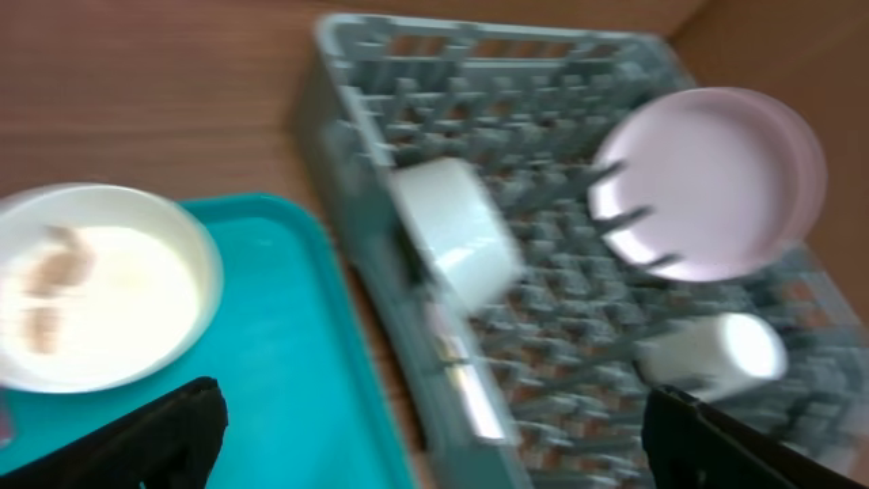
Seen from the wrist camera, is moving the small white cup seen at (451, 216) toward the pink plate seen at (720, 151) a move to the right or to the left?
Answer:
right
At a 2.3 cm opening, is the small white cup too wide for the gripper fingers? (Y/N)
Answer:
Y.
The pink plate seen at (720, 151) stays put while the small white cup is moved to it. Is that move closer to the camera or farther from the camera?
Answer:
farther
